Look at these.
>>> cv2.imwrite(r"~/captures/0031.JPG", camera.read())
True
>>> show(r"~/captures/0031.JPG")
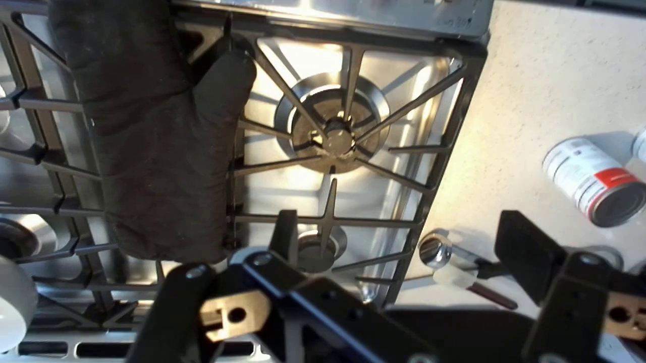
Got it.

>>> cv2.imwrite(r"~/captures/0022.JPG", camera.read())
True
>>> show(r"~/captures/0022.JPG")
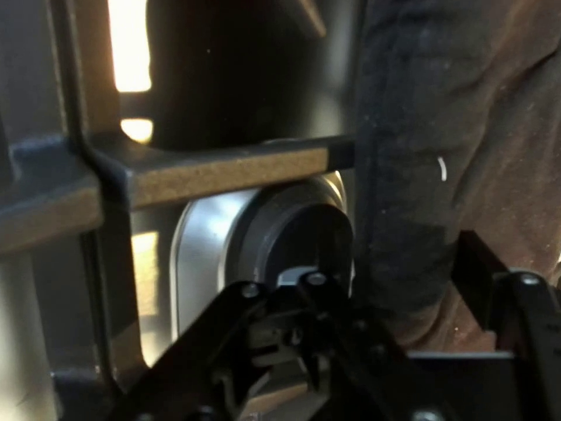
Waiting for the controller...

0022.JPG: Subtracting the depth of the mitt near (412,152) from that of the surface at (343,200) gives 110 mm.
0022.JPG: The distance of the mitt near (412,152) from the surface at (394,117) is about 12 mm.
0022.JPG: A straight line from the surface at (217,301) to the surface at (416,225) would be 67 mm long.
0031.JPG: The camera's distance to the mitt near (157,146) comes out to 393 mm.
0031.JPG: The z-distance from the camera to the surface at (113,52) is 328 mm.
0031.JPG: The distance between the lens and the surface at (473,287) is 692 mm.
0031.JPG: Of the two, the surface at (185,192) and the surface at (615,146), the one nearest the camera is the surface at (185,192).
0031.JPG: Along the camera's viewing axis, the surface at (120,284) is 577 mm out.
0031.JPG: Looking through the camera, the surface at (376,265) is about 608 mm away.
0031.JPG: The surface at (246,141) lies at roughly 499 mm from the camera.
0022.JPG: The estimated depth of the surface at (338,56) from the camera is 236 mm.
